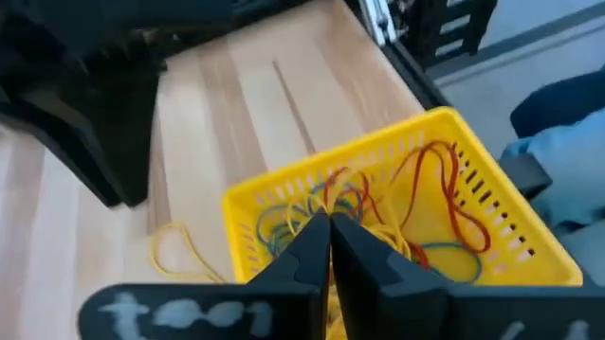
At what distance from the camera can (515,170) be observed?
21.3cm

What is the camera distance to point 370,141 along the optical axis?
7.28 inches

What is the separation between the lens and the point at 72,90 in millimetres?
132

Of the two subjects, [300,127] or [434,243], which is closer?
[434,243]

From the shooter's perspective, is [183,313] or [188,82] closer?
[183,313]

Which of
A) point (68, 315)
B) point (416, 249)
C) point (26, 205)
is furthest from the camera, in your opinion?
point (26, 205)

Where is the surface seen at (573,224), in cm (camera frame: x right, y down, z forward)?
(17.4, 3.5, 19.4)

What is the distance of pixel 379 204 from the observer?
0.21m

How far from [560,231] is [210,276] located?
0.24m

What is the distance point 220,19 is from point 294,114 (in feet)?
0.53

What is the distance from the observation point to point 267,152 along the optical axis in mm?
268

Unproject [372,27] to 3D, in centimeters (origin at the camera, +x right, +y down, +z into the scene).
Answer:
(6.9, -14.1, 30.4)

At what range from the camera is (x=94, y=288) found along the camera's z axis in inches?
9.38

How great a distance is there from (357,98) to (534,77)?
1.25 meters

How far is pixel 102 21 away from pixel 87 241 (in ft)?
0.76

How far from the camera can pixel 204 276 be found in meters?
0.23

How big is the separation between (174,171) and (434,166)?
0.22 m

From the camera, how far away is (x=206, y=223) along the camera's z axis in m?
0.25

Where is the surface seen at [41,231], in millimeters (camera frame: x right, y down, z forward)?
(-237, 56, 276)

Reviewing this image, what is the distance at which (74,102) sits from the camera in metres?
0.14

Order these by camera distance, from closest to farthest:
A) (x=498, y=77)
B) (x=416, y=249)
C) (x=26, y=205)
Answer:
(x=416, y=249), (x=26, y=205), (x=498, y=77)

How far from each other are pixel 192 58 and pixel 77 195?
188mm

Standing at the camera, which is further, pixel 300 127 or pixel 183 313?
pixel 300 127
